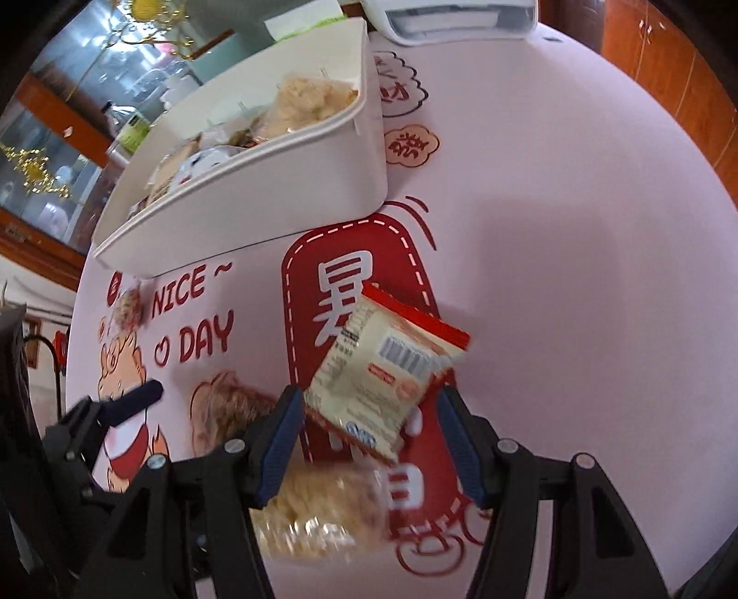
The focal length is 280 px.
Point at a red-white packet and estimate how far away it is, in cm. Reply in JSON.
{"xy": [390, 352], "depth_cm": 13.5}
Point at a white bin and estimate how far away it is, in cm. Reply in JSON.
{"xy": [318, 175], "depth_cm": 13.4}
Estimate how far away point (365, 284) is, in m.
0.171
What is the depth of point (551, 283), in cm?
13.9
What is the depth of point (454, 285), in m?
0.155
